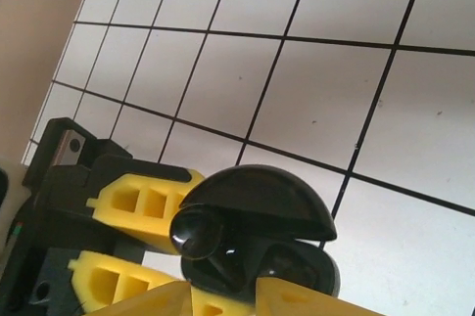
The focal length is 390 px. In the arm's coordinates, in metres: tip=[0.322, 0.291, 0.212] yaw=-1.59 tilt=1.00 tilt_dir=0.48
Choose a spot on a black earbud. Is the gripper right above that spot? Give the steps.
Black earbud: at (198, 227)
Where the gripper would land: (414, 301)
Offset right in the picture ≈ -0.012 m
Offset up in the picture ≈ 0.020 m
Picture right, in the arm's axes = (cos(yaw), sin(yaw)) = (cos(-1.59), sin(-1.59)) = (-0.019, -1.000)
Picture up, in the arm's axes = (-sin(yaw), cos(yaw)) = (1.000, -0.019)
Move = offset right × picture right + offset up × picture up = -0.012 × (-0.019, -1.000) + 0.020 × (1.000, -0.019) = (0.020, 0.012) m
Target = tip + move = (0.322, 0.291) + (0.020, 0.012) = (0.342, 0.303) m
Distance to move = √(0.020² + 0.012²) = 0.023 m
Lined up (within 0.02 m)? 0.023 ≥ 0.02, so no
